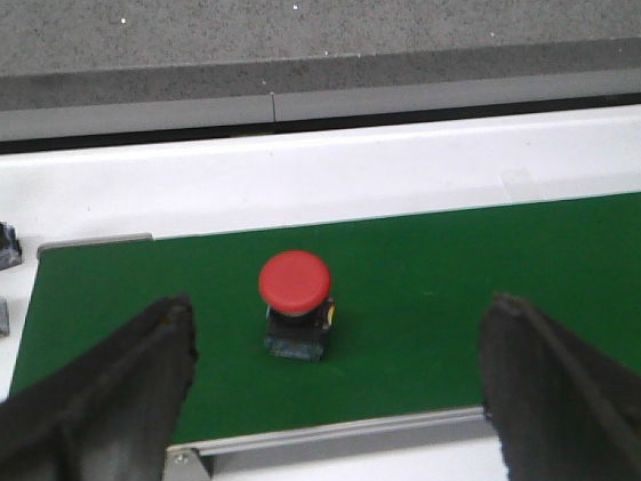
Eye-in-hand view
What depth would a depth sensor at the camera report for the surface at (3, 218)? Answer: The camera is 19.6 in from the surface at (3, 218).
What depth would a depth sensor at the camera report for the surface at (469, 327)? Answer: The camera is 14.4 in from the surface at (469, 327).
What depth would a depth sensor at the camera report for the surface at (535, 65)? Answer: The camera is 20.2 in from the surface at (535, 65).
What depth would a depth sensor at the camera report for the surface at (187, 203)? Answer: The camera is 20.0 in from the surface at (187, 203).
